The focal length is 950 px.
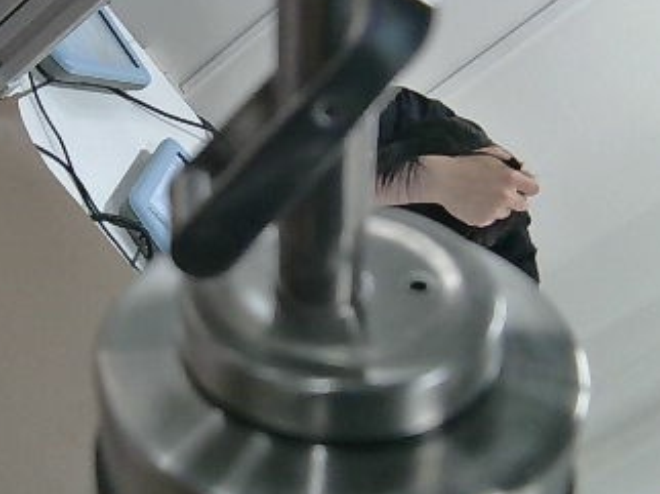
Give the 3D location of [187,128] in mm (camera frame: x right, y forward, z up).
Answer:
(-189, 1247, 158)

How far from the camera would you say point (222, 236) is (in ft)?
0.481

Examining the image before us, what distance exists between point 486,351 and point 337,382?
0.029 metres

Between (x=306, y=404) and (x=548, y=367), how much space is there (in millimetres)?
46

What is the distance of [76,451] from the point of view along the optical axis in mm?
489

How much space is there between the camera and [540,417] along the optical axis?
0.161 meters

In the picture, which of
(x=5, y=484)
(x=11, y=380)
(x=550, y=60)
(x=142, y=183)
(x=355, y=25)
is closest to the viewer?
(x=355, y=25)

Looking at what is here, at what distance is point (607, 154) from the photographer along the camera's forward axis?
8.226 ft

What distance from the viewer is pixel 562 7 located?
7.864ft

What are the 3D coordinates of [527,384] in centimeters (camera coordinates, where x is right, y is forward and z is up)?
(3.3, 16.5, -2.3)

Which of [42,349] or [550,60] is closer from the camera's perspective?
[42,349]

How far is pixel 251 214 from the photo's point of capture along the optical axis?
14.5 centimetres

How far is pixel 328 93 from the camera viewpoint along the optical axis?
0.138m

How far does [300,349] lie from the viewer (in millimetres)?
151

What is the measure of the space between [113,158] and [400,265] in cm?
85.2

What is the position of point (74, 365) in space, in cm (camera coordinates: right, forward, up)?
(-14.6, 53.2, -6.8)

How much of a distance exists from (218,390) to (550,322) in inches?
2.50

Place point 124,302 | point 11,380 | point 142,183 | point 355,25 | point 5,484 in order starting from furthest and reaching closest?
point 142,183 > point 11,380 > point 5,484 > point 124,302 > point 355,25

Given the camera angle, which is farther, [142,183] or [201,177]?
[142,183]

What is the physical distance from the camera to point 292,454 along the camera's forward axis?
0.491ft

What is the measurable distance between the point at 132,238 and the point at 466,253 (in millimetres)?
736

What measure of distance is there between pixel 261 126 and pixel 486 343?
53 mm
